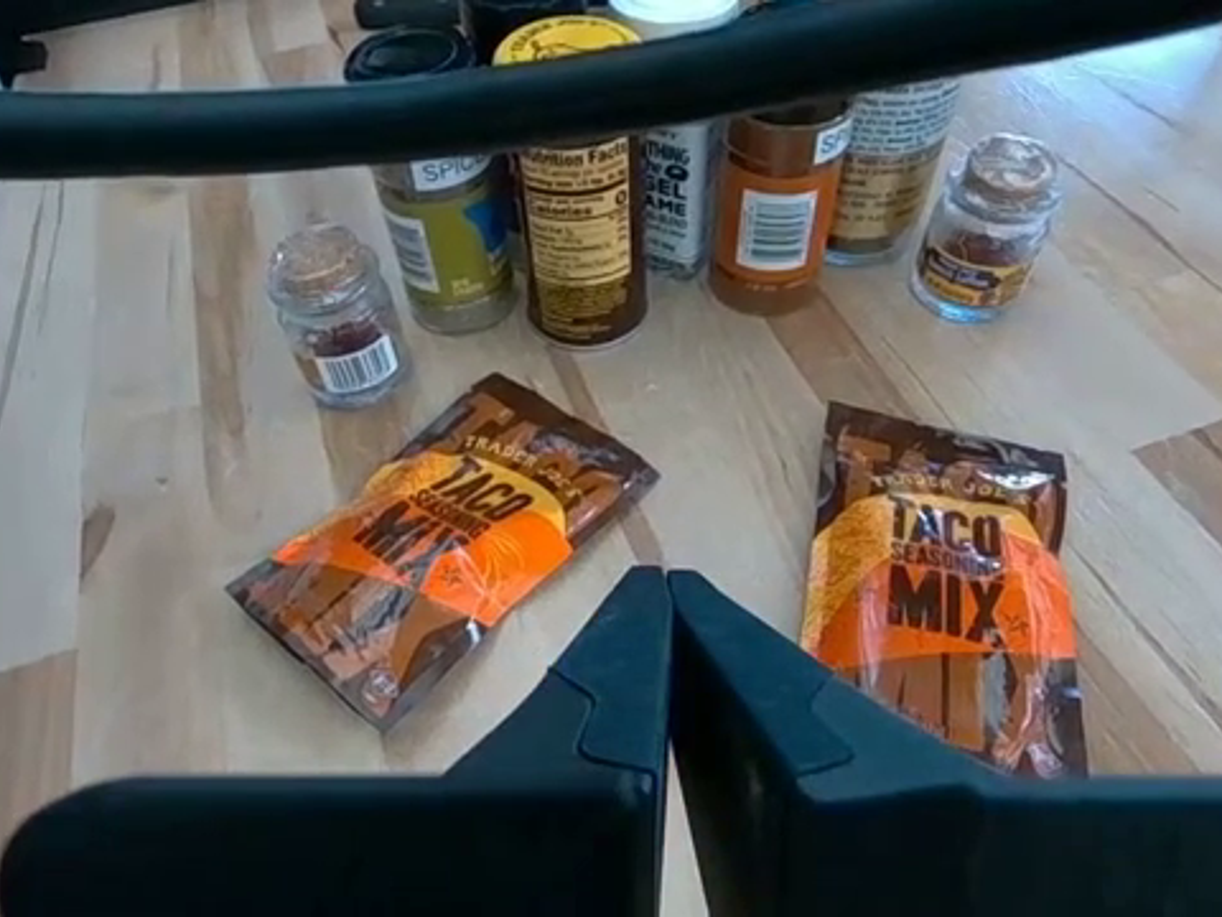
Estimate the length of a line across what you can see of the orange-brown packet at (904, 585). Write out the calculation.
Physical span ≈ 7.6 cm
Edges: (811, 574), (1071, 606)
Span in pixels = sqrt((1071 - 811)^2 + (606 - 574)^2) = 262 px
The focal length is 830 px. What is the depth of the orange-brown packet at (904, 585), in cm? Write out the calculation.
Distance from the camera = focal length * physical span / span in pixels = 830 * 7.6 / 262 = 24.1 cm
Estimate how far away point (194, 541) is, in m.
0.280
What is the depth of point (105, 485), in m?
0.298
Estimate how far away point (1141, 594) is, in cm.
25.0
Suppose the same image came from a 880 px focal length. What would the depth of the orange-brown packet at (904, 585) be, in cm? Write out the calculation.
Distance from the camera = focal length * physical span / span in pixels = 880 * 7.6 / 262 = 25.5 cm
